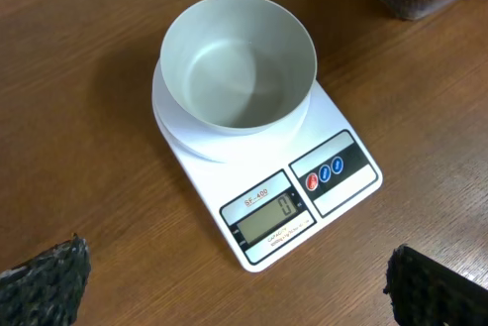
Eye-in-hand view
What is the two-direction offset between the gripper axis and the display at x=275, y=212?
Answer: You'd move 2.8 centimetres right and 10.0 centimetres down.
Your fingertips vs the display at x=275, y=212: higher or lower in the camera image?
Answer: In the camera image, the fingertips appear lower than the display at x=275, y=212.
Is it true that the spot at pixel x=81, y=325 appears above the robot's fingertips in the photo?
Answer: No.
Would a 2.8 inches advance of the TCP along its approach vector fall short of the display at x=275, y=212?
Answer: yes
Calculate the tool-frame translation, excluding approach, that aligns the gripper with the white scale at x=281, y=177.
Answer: Go 3.4 centimetres right and 7.6 centimetres down.
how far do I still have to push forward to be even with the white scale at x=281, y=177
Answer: Something like 17.3 centimetres.
